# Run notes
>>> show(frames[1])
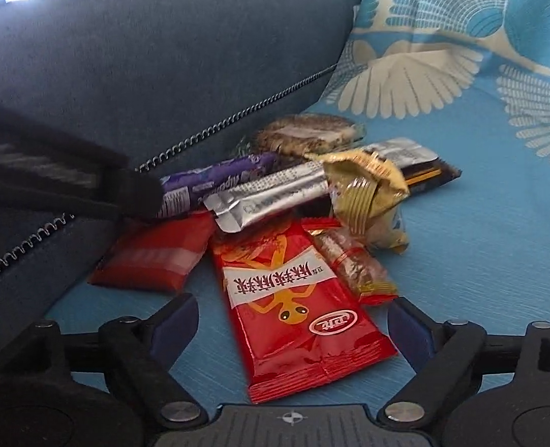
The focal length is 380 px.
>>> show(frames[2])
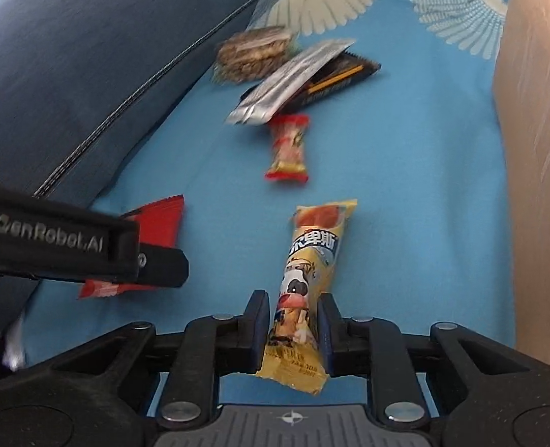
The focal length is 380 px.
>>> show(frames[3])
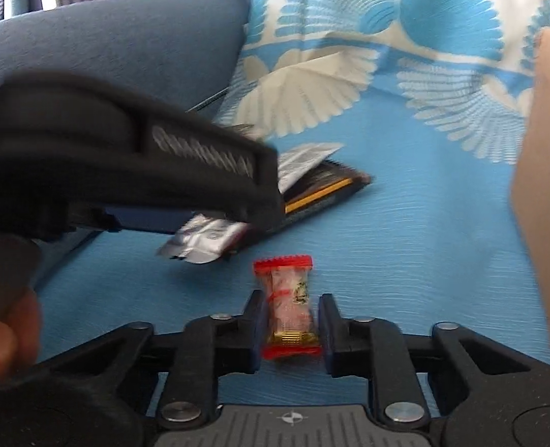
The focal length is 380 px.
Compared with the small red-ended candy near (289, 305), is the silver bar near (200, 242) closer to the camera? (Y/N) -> N.
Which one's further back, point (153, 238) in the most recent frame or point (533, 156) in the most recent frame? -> Point (153, 238) in the most recent frame is more distant.
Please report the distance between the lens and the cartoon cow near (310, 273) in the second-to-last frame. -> That's 152 mm.
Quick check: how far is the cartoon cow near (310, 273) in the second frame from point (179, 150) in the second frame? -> Roughly 188 mm in a straight line.
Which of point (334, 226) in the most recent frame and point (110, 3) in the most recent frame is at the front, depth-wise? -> Point (334, 226) in the most recent frame sits closer.
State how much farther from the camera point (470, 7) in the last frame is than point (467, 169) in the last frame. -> Just about 71 mm.
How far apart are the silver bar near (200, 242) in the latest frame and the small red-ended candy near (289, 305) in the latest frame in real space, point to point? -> Somewhere around 73 mm.
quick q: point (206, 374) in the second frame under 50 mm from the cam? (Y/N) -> N.
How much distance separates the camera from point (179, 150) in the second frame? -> 296 mm, roughly.
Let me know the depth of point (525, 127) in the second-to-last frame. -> The camera is 188 mm from point (525, 127) in the second-to-last frame.
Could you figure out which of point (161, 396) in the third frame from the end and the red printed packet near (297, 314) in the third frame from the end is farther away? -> The red printed packet near (297, 314) in the third frame from the end is further.
